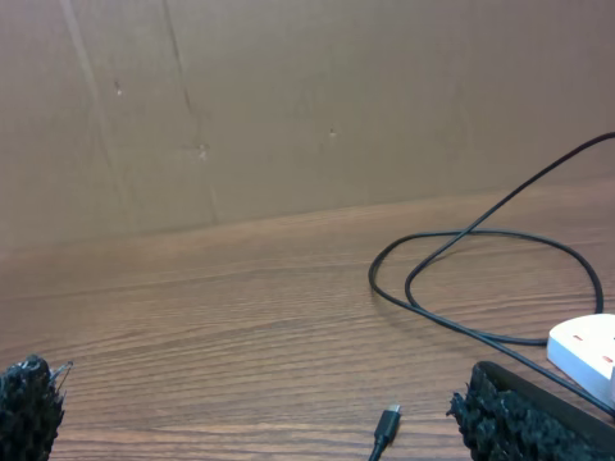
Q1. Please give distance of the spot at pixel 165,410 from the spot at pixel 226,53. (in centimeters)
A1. 44.6 cm.

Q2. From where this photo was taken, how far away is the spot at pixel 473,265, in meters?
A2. 0.457 m.

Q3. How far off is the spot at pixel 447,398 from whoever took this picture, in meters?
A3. 0.310 m.

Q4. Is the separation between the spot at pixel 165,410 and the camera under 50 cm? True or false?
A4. True.

